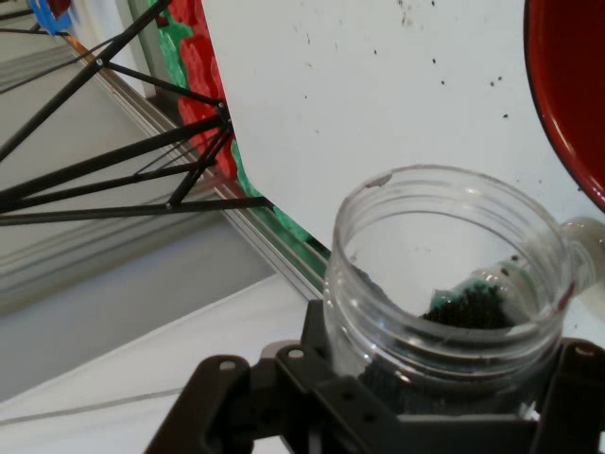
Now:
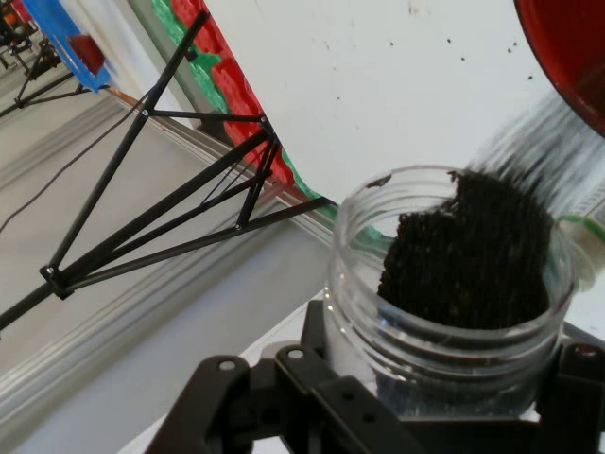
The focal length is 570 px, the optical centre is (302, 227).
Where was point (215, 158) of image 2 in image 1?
[158, 132]
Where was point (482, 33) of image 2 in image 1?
[471, 60]
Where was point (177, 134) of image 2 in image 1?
[125, 100]
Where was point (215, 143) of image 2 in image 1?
[162, 118]
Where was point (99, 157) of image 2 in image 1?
[37, 103]
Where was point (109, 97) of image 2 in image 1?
[64, 47]
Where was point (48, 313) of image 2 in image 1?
out of view
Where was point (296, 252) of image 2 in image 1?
[221, 247]
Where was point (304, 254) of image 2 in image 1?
[229, 252]
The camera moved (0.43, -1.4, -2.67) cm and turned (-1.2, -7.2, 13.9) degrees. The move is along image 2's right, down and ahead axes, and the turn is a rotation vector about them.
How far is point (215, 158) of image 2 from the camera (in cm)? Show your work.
Same point in image 1: (158, 132)
Lens distortion: small
Corrected for the turn = (158, 132) rotated by (1.2, 7.2, -13.9) degrees = (212, 150)
Parallax in y = 150 - 158 = -8 px, too small to triangulate
Depth by eye ≈ 152.1 cm
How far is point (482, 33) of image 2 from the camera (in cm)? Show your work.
Same point in image 1: (471, 60)
Lens distortion: small
Corrected for the turn = (471, 60) rotated by (1.2, 7.2, -13.9) degrees = (503, -7)
Parallax in y = -7 - 33 = -40 px
Pixels from centre = -7 - 227 = -234 px
Depth = (focal length * move down - pixels from centre * move ahead) / parallax = (570 * (-1.4) - (-234) * (-2.67)) / (-40) = (-798 - 624.78) / (-40) = -1422.78 / (-40) = 35.6 cm
